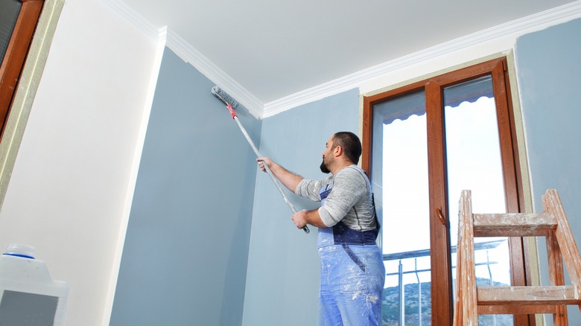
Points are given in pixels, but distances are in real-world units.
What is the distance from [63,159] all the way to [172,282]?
0.86 metres

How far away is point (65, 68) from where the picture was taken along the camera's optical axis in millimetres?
2262

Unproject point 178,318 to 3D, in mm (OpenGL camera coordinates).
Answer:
(-612, -848, -2479)

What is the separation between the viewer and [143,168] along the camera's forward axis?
246 cm

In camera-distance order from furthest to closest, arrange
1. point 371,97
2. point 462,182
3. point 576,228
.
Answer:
point 371,97 > point 462,182 > point 576,228

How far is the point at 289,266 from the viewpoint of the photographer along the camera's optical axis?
2.82 metres

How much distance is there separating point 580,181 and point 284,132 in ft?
6.02

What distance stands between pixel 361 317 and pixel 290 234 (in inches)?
40.8

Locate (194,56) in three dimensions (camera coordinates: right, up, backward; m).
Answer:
(-0.62, 0.69, -2.93)

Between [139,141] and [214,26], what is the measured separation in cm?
82

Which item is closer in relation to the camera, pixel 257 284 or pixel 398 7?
pixel 398 7

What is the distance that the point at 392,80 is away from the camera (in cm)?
289

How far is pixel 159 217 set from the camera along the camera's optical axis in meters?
2.50

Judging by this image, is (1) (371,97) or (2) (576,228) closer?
(2) (576,228)

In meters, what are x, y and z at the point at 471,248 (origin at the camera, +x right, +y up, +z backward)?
(0.54, -0.25, -1.35)

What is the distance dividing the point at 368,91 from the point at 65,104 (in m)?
1.78

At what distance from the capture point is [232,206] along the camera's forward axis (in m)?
2.99

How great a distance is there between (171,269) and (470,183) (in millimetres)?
1676

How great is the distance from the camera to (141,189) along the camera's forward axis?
7.98 ft

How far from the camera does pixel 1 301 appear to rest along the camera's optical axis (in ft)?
3.25

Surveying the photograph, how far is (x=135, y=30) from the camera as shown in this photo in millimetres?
2664

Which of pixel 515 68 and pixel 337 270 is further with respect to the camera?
pixel 515 68

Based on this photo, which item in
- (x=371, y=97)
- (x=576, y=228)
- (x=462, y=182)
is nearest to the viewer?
(x=576, y=228)
